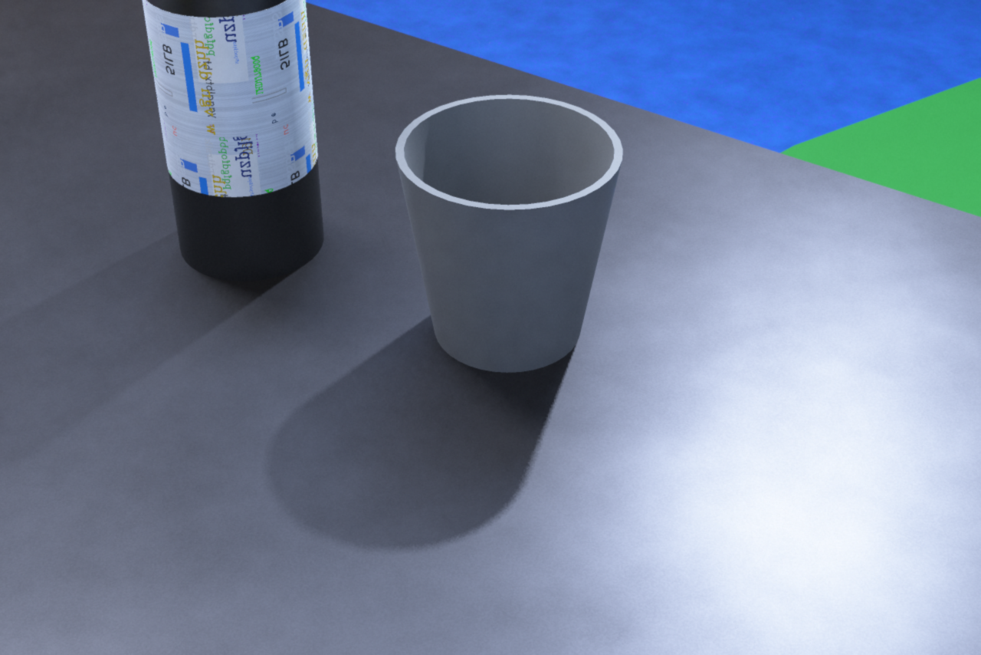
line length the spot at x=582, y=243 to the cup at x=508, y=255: 28 millimetres
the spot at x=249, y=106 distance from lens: 553 millimetres
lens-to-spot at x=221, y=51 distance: 538 millimetres
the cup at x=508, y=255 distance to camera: 510 millimetres
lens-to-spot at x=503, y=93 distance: 727 millimetres
